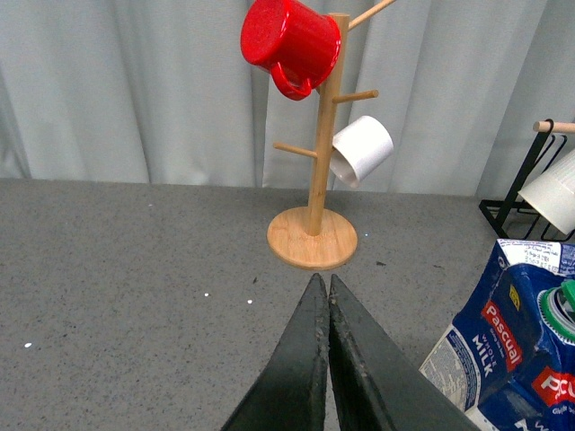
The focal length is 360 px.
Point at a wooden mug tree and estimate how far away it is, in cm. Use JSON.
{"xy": [310, 237], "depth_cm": 51.6}
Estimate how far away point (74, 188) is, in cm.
60.2
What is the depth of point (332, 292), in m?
0.090
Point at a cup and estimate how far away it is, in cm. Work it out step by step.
Location: (362, 145)
Edges: (334, 172), (383, 125)
Apparent size = sqrt((383 - 334)^2 + (172 - 125)^2) = 68 px
Real size ≈ 9.1 cm
Depth = focal length * real size / apparent size = 360 * 9.1 / 68 = 48.2 cm
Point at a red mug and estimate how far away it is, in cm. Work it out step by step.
Location: (290, 40)
Edges: (243, 25), (331, 68)
Apparent size = sqrt((331 - 243)^2 + (68 - 25)^2) = 98 px
Real size ≈ 9.3 cm
Depth = focal length * real size / apparent size = 360 * 9.3 / 98 = 34.2 cm
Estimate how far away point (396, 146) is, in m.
0.596
